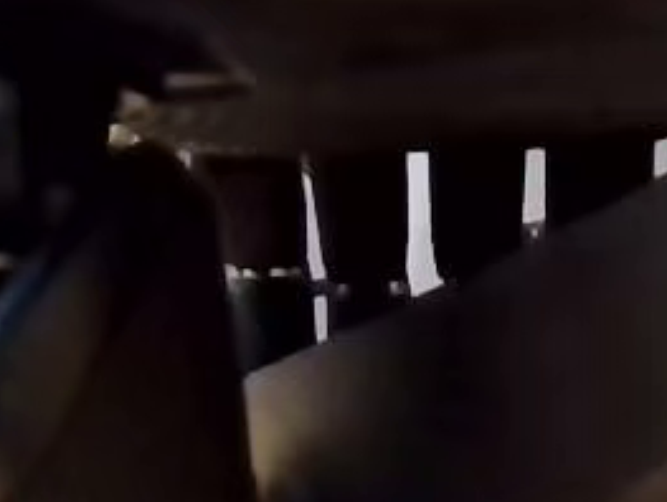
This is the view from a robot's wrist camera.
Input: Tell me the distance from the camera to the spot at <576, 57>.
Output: Approx. 6.0 cm
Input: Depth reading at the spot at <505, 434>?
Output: Approx. 10.3 cm
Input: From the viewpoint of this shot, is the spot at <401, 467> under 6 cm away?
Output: No
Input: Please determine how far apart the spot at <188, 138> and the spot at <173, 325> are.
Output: Approx. 1.7 cm
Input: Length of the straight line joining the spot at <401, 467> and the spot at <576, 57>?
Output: Approx. 6.3 cm
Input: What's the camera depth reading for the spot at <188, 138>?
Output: Approx. 7.2 cm
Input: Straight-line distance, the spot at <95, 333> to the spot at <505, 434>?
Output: Approx. 6.3 cm
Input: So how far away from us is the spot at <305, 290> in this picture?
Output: Approx. 13.1 cm
